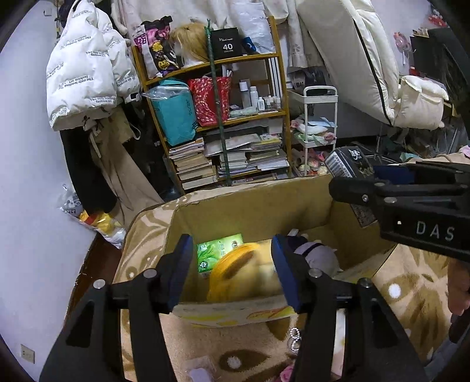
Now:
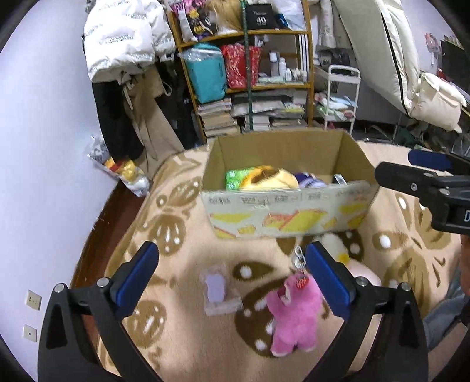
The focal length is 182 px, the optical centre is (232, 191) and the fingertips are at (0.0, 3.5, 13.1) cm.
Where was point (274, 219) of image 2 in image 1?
[259, 313]
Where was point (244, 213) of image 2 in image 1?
[221, 315]
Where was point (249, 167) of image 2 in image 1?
[223, 236]
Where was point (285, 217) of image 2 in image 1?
[274, 310]
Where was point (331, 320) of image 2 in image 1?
out of view
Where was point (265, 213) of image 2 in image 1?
[247, 312]
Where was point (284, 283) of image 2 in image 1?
[280, 375]
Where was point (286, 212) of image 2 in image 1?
[274, 308]
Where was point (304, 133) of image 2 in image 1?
[286, 188]
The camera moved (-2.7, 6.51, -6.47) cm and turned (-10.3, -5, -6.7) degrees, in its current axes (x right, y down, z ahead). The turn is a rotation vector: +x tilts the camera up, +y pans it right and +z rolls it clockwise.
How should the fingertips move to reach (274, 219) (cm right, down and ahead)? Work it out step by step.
Same point in image 1: (259, 313)
Lens distortion: too large to triangulate
Depth: about 24.3 cm
Right of the camera = (x - centre x) * depth / focal length = (274 - 232) * 24.3 / 182 = 5.6 cm
Down from the camera = (y - centre y) * depth / focal length = (219 - 191) * 24.3 / 182 = 3.7 cm
From the fingertips = (right, down, depth) - fingertips = (5.6, 3.7, 24.3) - (0.0, 3.5, 13.1) = (5.6, 0.2, 11.2) cm
Would closing now pinch that exact spot? no
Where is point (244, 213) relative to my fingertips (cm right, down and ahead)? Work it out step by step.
Same point in image 1: (221, 315)
Lens distortion: too large to triangulate
Depth: about 23.6 cm
Right of the camera = (x - centre x) * depth / focal length = (244 - 232) * 23.6 / 182 = 1.6 cm
Down from the camera = (y - centre y) * depth / focal length = (213 - 191) * 23.6 / 182 = 2.9 cm
From the fingertips = (right, down, depth) - fingertips = (1.6, 2.9, 23.6) - (0.0, 3.5, 13.1) = (1.6, -0.6, 10.5) cm
Would closing now pinch that exact spot? no
